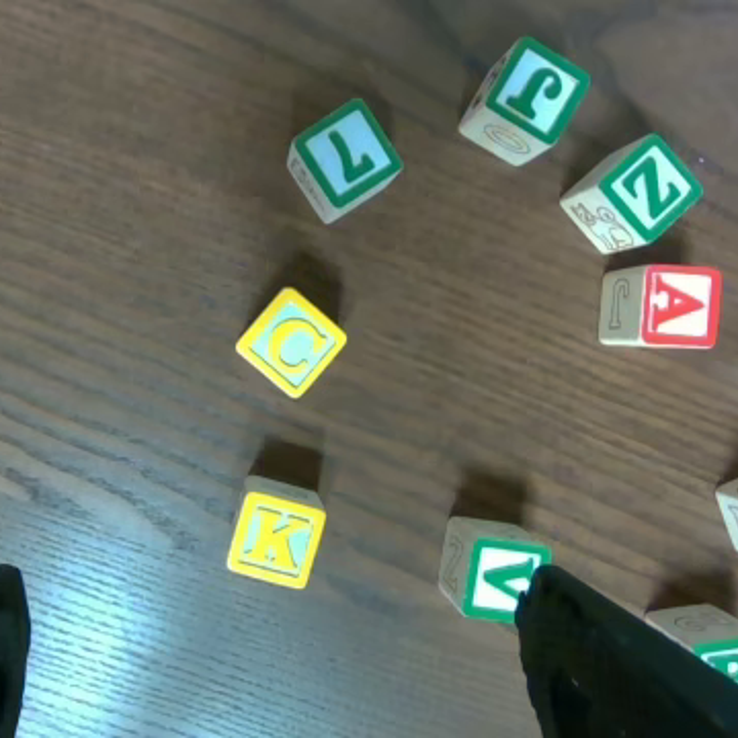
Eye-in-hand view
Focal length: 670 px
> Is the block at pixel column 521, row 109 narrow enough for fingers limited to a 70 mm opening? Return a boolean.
true
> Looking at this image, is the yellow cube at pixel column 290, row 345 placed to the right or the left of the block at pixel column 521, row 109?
left
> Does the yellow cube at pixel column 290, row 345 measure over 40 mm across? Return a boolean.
false
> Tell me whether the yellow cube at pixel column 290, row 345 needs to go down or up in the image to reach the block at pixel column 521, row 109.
up
